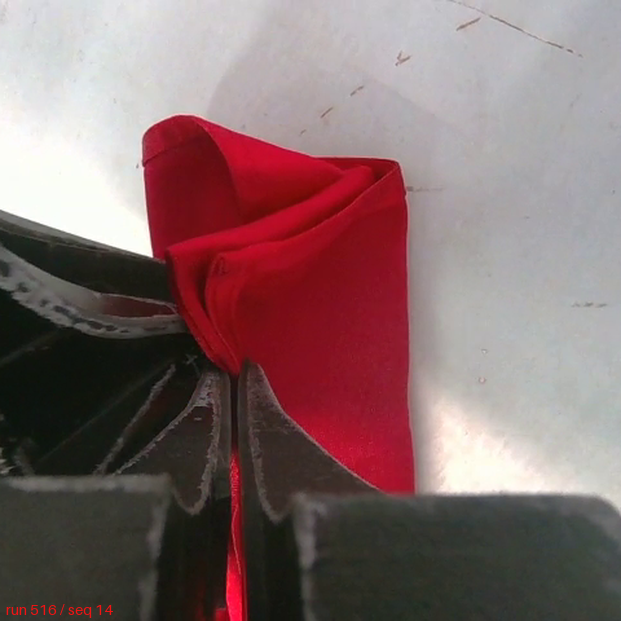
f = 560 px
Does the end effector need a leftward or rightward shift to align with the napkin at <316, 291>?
right
